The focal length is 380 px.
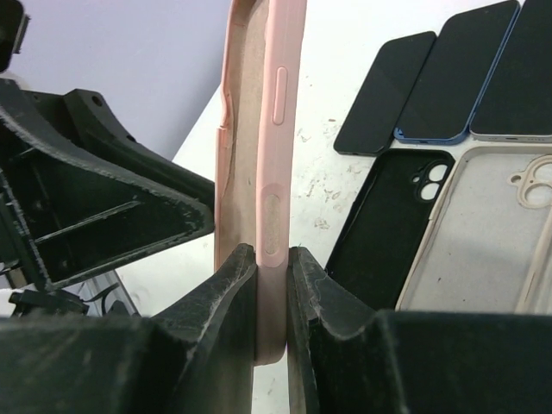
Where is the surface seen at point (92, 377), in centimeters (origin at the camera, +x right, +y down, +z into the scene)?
(-1.5, 1.4, 3.0)

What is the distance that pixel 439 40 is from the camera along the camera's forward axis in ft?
1.210

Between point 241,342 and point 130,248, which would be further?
point 130,248

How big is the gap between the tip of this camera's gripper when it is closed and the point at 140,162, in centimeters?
10.2

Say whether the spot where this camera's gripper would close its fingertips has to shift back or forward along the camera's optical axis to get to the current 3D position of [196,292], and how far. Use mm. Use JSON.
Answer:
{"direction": "back", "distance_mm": 56}

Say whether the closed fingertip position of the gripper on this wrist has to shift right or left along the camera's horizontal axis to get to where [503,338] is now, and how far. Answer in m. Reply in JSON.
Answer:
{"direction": "right", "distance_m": 0.021}

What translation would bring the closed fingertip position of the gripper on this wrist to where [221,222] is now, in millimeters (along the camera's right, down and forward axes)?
(-26, -10, 38)

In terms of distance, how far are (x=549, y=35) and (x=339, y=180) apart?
0.682 feet

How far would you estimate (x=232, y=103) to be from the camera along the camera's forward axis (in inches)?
7.13

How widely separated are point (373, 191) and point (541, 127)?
13.5 cm

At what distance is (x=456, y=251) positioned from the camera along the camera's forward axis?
0.263 meters

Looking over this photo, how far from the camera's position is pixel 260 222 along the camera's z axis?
0.394 ft

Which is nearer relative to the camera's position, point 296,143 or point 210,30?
point 296,143

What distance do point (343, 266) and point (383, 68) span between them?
9.03 inches

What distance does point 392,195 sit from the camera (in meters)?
0.326

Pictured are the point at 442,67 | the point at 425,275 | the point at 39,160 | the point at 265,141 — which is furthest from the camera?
the point at 442,67

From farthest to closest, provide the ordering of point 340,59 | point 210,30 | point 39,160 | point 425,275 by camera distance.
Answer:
point 210,30 → point 340,59 → point 425,275 → point 39,160

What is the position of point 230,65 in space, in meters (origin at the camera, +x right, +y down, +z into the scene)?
(-0.022, -0.068, 0.181)

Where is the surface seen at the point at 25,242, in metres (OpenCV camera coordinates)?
(-0.114, 0.016, 0.169)

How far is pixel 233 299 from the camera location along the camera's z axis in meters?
0.086

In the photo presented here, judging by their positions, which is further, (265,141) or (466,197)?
(466,197)

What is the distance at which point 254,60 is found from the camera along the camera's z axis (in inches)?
6.40

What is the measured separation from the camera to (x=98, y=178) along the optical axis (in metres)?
0.171

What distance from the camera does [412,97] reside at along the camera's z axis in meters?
0.358

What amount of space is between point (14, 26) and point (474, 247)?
0.310 metres

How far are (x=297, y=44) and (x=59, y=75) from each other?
2.239 feet

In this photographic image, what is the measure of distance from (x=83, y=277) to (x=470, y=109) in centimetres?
30.5
